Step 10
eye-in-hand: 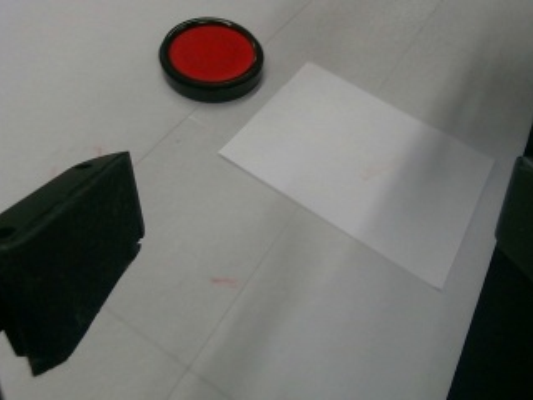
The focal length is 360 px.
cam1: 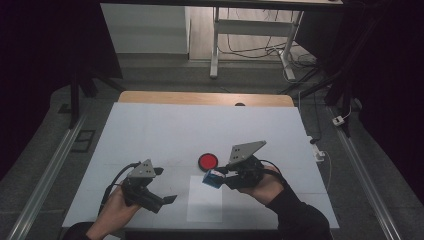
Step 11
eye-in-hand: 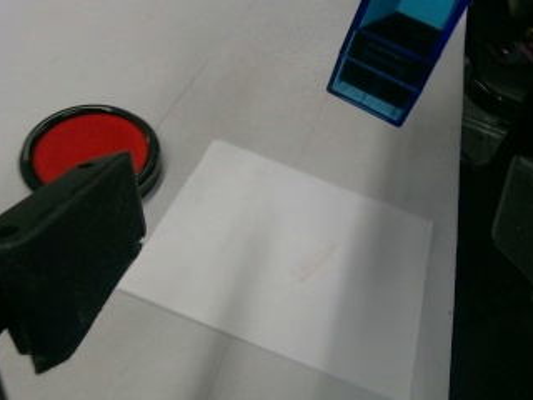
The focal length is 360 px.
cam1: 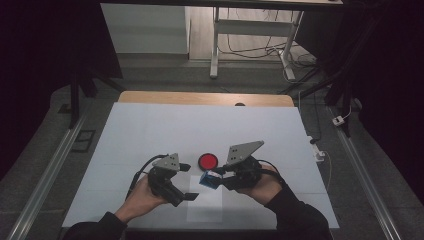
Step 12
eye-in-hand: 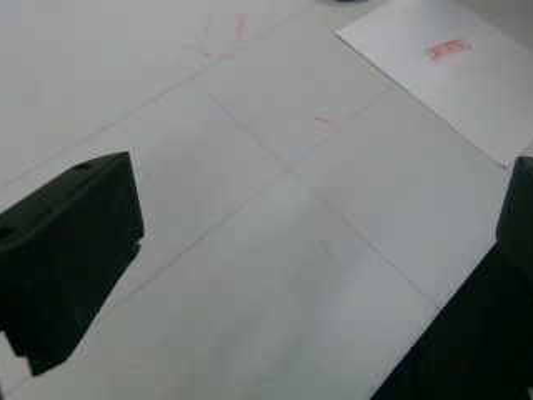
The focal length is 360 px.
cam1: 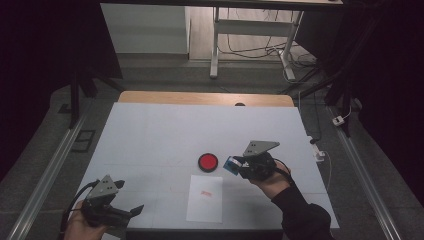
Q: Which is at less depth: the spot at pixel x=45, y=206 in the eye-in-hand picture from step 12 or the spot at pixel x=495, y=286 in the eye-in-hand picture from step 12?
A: the spot at pixel x=45, y=206 in the eye-in-hand picture from step 12
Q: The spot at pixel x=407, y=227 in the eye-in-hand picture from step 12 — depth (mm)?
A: 190 millimeters
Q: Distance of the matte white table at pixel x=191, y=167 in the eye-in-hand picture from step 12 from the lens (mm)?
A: 206 millimeters
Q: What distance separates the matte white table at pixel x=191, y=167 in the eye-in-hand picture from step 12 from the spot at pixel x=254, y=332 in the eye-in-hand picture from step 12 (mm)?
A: 96 millimeters
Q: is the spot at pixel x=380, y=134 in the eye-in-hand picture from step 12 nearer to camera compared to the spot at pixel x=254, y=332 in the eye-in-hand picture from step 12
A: no
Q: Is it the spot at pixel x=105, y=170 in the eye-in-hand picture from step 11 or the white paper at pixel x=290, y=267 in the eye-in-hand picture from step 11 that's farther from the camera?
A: the white paper at pixel x=290, y=267 in the eye-in-hand picture from step 11
